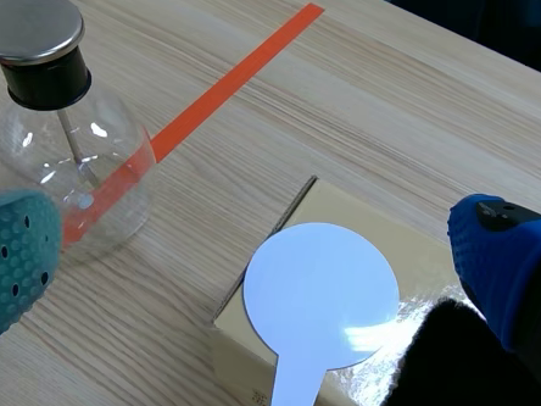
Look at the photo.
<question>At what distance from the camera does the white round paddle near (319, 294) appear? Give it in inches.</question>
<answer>8.3</answer>
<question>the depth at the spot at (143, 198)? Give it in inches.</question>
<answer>12.6</answer>
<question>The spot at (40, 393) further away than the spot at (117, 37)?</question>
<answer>No</answer>
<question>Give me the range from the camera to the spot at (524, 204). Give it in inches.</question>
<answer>14.8</answer>
